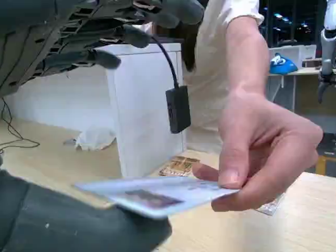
How distant is the black adapter at 178,110 from point 65,187? Reply in plain English.
That's roughly 26.9 cm.

I want to know how far point 123,73 is from the camera. Reply in plain English.
The depth is 36.1 cm.

Any idea how far point 281,176 is from point 173,111? Reply in plain English.
Best guess: 19.8 cm.

Range to the black adapter at 178,110? Reply in plain English.
Depth: 35.1 cm.

Where along the depth axis is point 281,176, counting from the camera? Reply in plain English.
Roughly 17.1 cm from the viewpoint.

What's the distance from my viewpoint to point 328,28? Reply in plain English.
Estimated at 161.0 cm.

So how far is point 123,73 from point 137,92? Reply in plain English.
~4.5 cm

